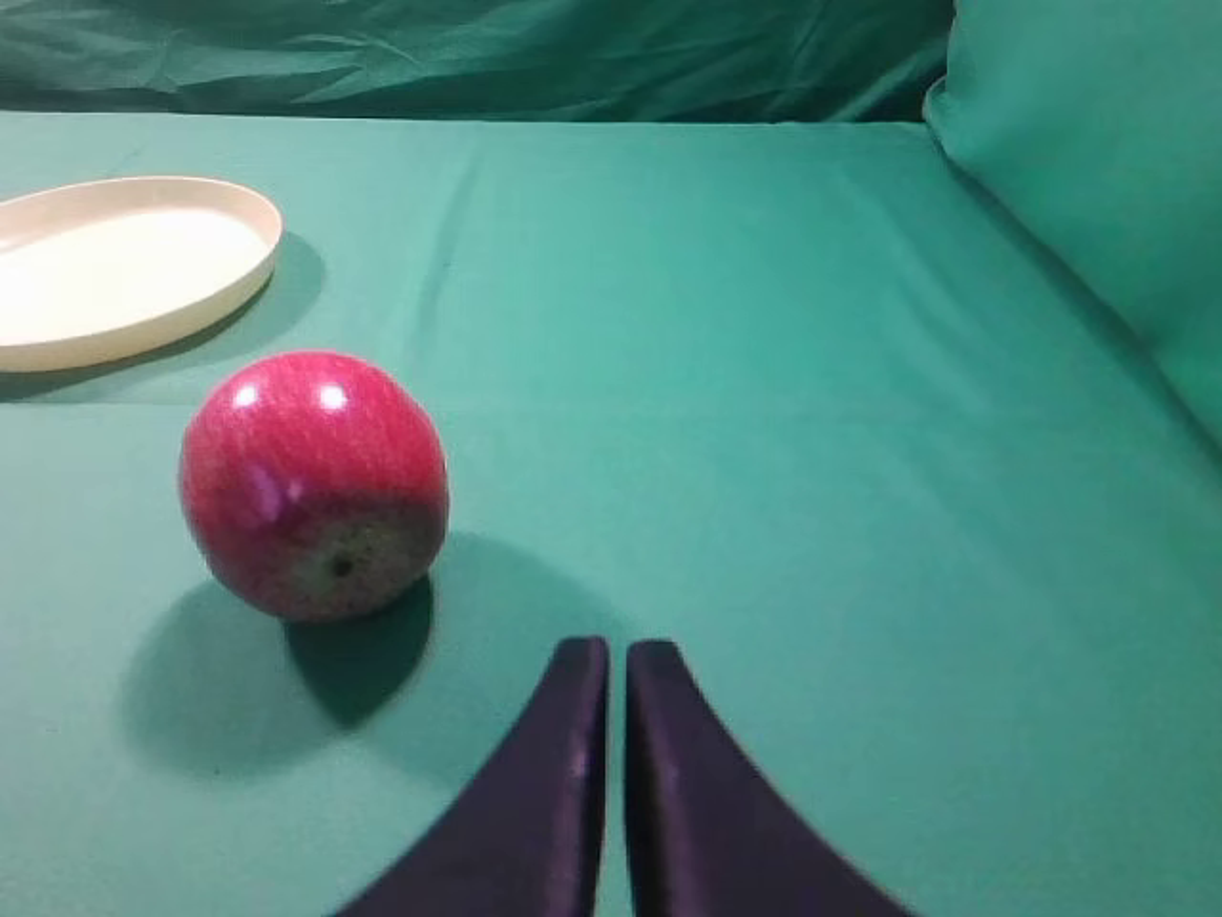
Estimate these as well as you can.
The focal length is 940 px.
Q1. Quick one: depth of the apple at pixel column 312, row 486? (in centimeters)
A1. 26.0 centimeters

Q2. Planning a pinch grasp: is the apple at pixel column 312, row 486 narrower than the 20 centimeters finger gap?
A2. yes

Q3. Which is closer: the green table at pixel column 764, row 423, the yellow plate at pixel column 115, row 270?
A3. the green table

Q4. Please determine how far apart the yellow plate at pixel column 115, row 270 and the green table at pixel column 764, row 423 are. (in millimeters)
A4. 351 millimeters

